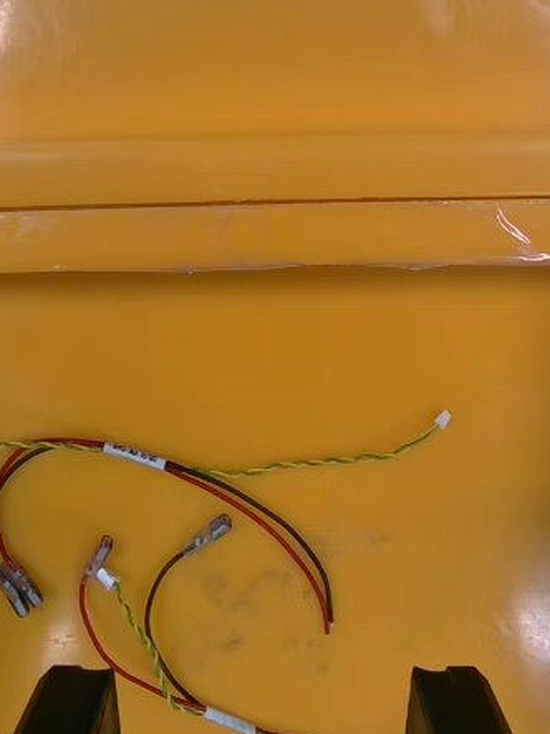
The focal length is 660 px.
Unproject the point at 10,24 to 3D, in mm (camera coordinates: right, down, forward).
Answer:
(-84, -109, 205)

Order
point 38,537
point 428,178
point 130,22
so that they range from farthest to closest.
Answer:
point 38,537, point 130,22, point 428,178

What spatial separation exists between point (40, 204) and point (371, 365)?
0.414 ft

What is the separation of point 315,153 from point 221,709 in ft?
0.759

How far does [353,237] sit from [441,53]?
9.0cm

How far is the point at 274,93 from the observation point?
0.211m

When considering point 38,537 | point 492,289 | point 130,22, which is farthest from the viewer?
point 38,537

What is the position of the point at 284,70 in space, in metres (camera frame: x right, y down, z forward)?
(0.003, -0.095, 0.209)

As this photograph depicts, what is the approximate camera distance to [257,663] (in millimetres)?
268

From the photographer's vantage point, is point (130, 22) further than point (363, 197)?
Yes

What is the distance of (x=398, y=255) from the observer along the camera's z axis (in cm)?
16.2

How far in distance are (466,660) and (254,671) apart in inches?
3.46

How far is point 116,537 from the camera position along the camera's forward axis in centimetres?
25.3

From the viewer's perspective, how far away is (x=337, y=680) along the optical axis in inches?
10.66

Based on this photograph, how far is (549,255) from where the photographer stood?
0.162m

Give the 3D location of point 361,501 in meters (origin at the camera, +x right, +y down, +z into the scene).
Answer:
(0.033, 0.051, 0.249)

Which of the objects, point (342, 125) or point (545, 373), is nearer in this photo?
point (342, 125)

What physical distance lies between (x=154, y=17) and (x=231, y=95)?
0.109 ft

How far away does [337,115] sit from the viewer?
21.3 cm

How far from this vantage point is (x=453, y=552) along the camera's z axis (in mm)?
255

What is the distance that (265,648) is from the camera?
0.874 ft

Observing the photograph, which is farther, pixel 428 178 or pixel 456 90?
pixel 456 90

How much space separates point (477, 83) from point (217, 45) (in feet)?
0.277
